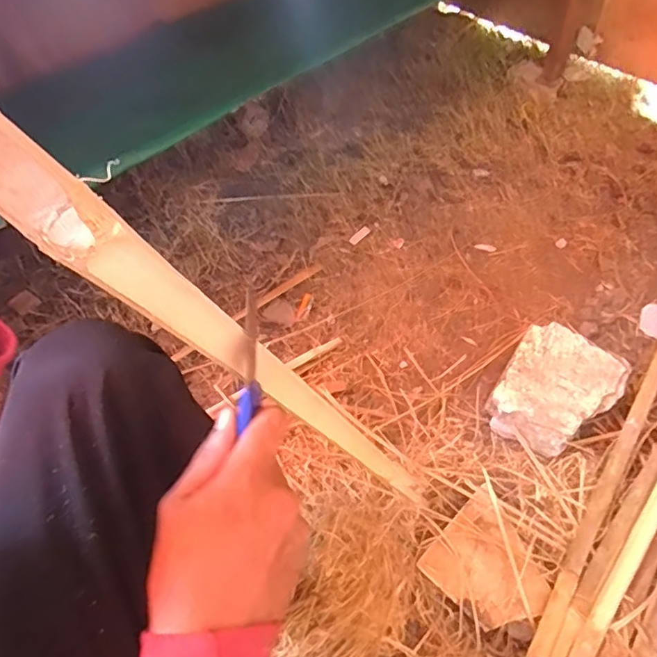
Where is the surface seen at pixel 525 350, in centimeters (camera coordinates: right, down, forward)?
(31.4, 3.4, 83.5)

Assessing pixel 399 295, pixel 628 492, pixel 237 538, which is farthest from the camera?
pixel 399 295

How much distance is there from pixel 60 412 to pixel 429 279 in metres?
0.82

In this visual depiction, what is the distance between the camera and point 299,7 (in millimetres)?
1515

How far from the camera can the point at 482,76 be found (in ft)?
4.66

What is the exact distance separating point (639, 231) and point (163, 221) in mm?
1021

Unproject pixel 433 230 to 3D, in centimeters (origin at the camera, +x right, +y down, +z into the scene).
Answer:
(23.1, -21.6, 115.4)

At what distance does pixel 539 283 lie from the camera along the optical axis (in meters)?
1.04

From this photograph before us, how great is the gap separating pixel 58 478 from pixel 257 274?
0.79m

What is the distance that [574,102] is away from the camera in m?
1.38

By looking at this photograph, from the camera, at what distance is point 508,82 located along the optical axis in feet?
4.62

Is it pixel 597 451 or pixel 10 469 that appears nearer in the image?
pixel 10 469

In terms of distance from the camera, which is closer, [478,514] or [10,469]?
[10,469]

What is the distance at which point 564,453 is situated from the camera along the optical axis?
0.80 m

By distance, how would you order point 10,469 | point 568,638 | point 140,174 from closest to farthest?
point 10,469 < point 568,638 < point 140,174

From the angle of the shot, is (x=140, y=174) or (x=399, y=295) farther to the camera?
(x=140, y=174)

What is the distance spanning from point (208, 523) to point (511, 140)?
129.0 cm

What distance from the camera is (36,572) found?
0.33 meters

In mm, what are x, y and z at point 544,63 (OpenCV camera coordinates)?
(579, -709, 1404)

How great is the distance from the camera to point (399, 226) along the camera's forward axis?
1.16m

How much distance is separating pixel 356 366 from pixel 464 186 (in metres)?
0.55

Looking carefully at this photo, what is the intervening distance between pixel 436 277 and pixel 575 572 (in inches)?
22.82

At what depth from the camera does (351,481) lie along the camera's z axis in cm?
76.7
